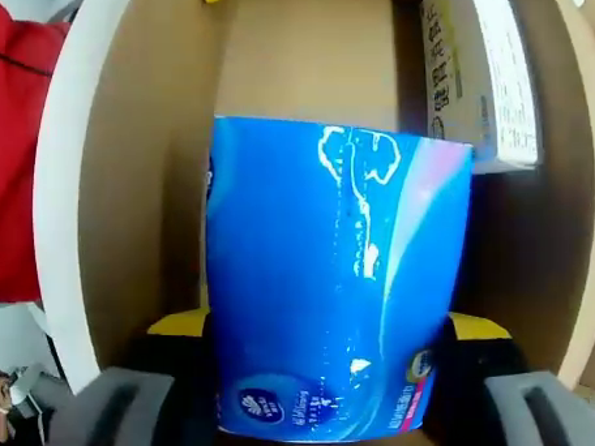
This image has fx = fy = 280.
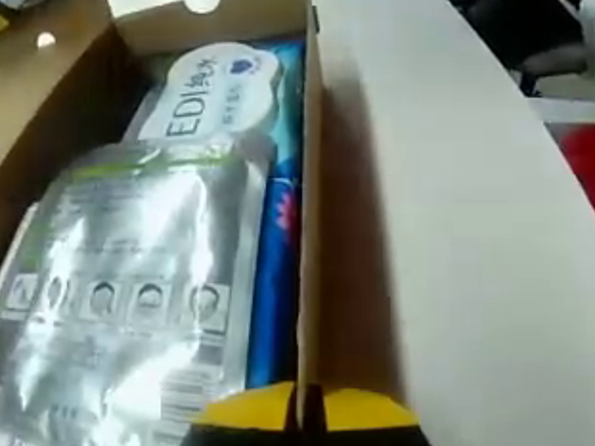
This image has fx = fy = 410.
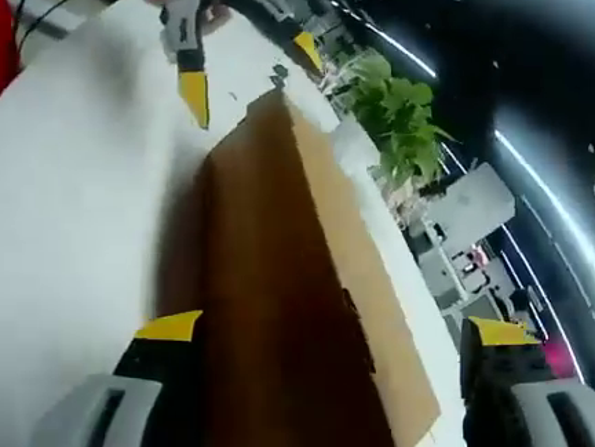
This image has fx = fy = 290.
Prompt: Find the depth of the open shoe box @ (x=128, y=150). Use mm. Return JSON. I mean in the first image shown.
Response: {"value_mm": 72}

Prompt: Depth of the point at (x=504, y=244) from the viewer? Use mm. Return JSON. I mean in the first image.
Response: {"value_mm": 101}

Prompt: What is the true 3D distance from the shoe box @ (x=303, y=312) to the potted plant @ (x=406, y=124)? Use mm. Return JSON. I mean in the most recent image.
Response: {"value_mm": 660}

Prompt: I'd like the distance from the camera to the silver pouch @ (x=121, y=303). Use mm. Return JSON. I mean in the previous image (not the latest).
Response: {"value_mm": 140}

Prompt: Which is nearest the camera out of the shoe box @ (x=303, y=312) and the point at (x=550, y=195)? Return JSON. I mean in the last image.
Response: {"value": "shoe box @ (x=303, y=312)"}

